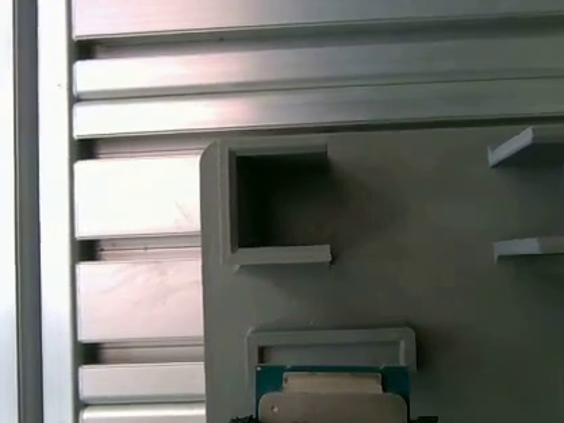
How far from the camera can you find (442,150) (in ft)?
0.65

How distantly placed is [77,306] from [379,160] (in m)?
0.13

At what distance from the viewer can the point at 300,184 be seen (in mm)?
200

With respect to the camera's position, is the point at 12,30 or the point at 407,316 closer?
the point at 407,316

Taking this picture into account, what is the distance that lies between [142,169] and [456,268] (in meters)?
0.12

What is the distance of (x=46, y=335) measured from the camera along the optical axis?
0.21 m

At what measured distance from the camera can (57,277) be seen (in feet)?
0.69

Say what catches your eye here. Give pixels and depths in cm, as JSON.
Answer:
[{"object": "grey holder plate", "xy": [478, 302], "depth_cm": 19.2}]

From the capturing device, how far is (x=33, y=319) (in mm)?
211

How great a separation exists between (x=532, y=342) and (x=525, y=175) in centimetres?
6.1

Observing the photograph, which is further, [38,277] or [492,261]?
[38,277]

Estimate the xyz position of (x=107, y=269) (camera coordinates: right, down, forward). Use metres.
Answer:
(-0.067, 0.023, 0.210)

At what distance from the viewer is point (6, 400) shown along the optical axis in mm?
207

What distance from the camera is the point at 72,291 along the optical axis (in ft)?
0.69

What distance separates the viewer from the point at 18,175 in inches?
8.47

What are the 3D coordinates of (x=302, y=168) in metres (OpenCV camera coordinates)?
(0.007, -0.015, 0.191)

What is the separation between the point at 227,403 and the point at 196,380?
0.02 metres
